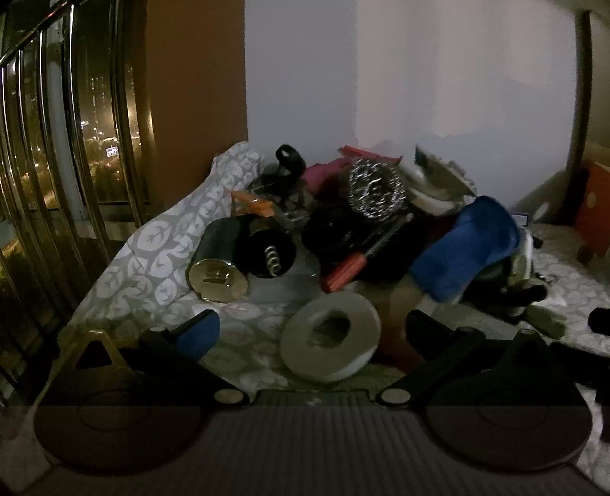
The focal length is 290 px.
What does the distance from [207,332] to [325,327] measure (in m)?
0.061

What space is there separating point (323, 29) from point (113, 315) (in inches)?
12.86

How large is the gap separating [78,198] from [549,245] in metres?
0.852

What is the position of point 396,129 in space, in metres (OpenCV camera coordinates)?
(0.092, -0.133, 0.287)

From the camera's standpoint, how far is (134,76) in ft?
0.403

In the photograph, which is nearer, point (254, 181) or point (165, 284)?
point (165, 284)

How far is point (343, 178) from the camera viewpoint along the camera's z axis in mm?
199

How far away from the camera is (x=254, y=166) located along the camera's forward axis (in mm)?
289

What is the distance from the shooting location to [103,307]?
0.144 metres

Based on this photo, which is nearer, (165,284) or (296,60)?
(165,284)

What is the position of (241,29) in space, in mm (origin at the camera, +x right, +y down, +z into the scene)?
(-81, -242, 236)

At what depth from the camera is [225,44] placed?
21.0 cm

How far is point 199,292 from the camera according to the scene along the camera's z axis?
0.181 m

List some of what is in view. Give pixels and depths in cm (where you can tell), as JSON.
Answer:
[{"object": "shiny cap", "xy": [217, 275], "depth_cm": 17.8}, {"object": "leaf-patterned cloth", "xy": [153, 244], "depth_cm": 16.7}, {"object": "blue cloth", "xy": [465, 248], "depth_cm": 16.6}, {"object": "red-handled screwdriver", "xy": [351, 267], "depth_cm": 18.0}, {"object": "white tape roll", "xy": [331, 338]}, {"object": "metal railing", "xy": [45, 127]}]

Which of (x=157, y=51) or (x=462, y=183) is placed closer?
(x=157, y=51)

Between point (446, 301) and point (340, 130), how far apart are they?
0.734 ft

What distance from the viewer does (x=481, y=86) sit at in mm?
244

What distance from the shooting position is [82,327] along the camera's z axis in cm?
13.1
